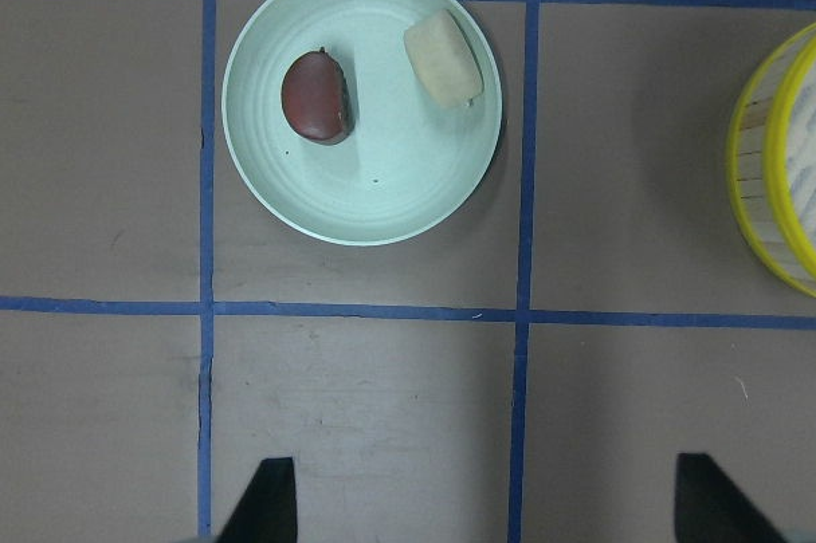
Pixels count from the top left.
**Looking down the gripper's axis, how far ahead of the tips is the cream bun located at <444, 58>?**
approx. 28.3 centimeters

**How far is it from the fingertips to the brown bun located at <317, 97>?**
approx. 32.2 centimeters

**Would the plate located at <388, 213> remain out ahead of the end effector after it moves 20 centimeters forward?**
yes

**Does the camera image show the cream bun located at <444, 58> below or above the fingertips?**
above

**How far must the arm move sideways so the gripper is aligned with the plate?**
left: 4.6 centimeters

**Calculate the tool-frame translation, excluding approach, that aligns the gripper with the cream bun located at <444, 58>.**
left: 0.4 centimeters, then up: 15.9 centimeters

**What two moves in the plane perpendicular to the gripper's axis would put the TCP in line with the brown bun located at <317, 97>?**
left: 9.2 centimeters, then up: 13.2 centimeters

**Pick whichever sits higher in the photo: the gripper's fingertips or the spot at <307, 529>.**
the gripper's fingertips

